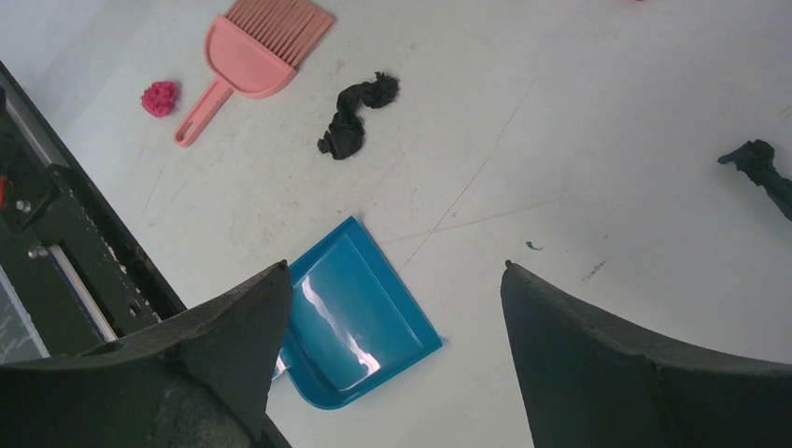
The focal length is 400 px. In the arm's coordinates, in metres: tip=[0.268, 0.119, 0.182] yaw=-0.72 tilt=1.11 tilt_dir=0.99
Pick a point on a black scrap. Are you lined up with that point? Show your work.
Black scrap: pixel (374, 93)
Spot straight below the gripper: (457, 288)
Error right in the image: about -0.065 m
Error up in the image: about 0.169 m
Image right, in the arm's axes = (cos(yaw), sin(yaw)) = (cos(-0.72), sin(-0.72)) = (0.752, -0.659)
Image up, in the arm's axes = (-sin(yaw), cos(yaw)) = (0.659, 0.752)
Move = error right * image right + error up * image up = -0.065 * (0.752, -0.659) + 0.169 * (0.659, 0.752) = (0.062, 0.170) m
Goal = tip + move = (0.268, 0.119) + (0.062, 0.170) = (0.330, 0.289) m
Distance to move = sqrt(0.062^2 + 0.170^2) = 0.181 m
Lined up (within 0.02 m)? 0.181 >= 0.02, so no
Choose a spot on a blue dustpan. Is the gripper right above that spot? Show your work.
Blue dustpan: pixel (361, 333)
Spot straight below the gripper: (457, 288)
Error right in the image: about -0.079 m
Error up in the image: about -0.035 m
Image right, in the arm's axes = (cos(yaw), sin(yaw)) = (cos(-0.72), sin(-0.72)) = (0.752, -0.659)
Image up, in the arm's axes = (-sin(yaw), cos(yaw)) = (0.659, 0.752)
Move = error right * image right + error up * image up = -0.079 * (0.752, -0.659) + (-0.035) * (0.659, 0.752) = (-0.082, 0.026) m
Goal = tip + move = (0.268, 0.119) + (-0.082, 0.026) = (0.186, 0.145) m
Distance to move = sqrt((-0.082)^2 + 0.026^2) = 0.086 m
Lined up (within 0.02 m)? 0.086 >= 0.02, so no
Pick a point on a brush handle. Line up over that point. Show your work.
Brush handle: pixel (219, 92)
Spot straight below the gripper: (457, 288)
Error right in the image: about -0.234 m
Error up in the image: about 0.200 m
Image right, in the arm's axes = (cos(yaw), sin(yaw)) = (cos(-0.72), sin(-0.72)) = (0.752, -0.659)
Image up, in the arm's axes = (-sin(yaw), cos(yaw)) = (0.659, 0.752)
Move = error right * image right + error up * image up = -0.234 * (0.752, -0.659) + 0.200 * (0.659, 0.752) = (-0.044, 0.305) m
Goal = tip + move = (0.268, 0.119) + (-0.044, 0.305) = (0.224, 0.424) m
Distance to move = sqrt((-0.044)^2 + 0.305^2) = 0.308 m
Lined up already (within 0.02 m)? 0.308 >= 0.02, so no
